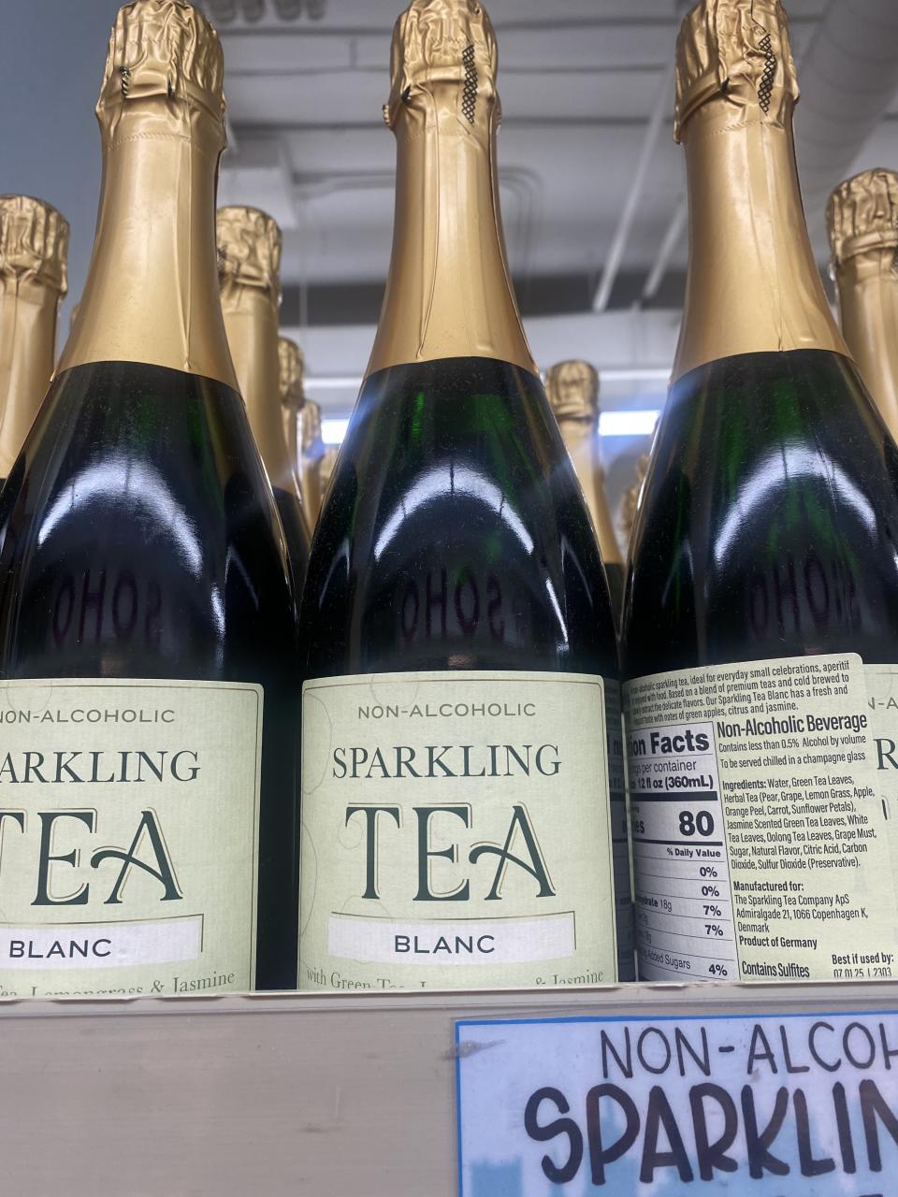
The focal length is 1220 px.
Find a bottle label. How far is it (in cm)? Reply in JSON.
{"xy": [456, 832], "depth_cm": 30.5}
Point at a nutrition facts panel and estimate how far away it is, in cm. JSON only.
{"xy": [679, 855], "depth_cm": 32.8}
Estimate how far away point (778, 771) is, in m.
0.31
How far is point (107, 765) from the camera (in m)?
0.31
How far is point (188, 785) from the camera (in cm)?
31.3
